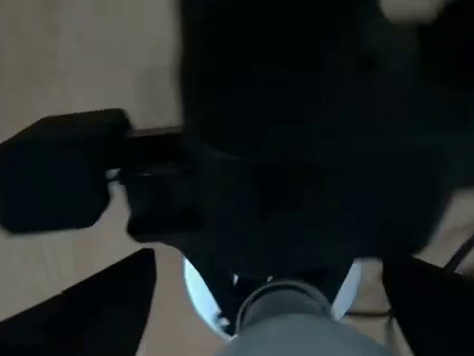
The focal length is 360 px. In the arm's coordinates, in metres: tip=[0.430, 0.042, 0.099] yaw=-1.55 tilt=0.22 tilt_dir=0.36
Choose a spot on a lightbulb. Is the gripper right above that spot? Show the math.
Lightbulb: at (311, 352)
Spot straight below the gripper: (266, 205)
Gap right in the picture ≈ 0.009 m
Gap up in the picture ≈ -0.010 m
Picture right, in the arm's axes = (cos(yaw), sin(yaw)) = (cos(-1.55), sin(-1.55)) = (0.021, -1.000)
Picture up, in the arm's axes = (-sin(yaw), cos(yaw)) = (1.000, 0.021)
Move = gap right × picture right + gap up × picture up = 0.009 × (0.021, -1.000) + (-0.010) × (1.000, 0.021) = (-0.010, -0.009) m
New position = tip + move = (0.430, 0.042) + (-0.010, -0.009) = (0.420, 0.033) m
Length of the move = √((-0.010)² + (-0.009)²) = 0.013 m
Lined up (within 0.02 m)? 0.013 < 0.02, so yes
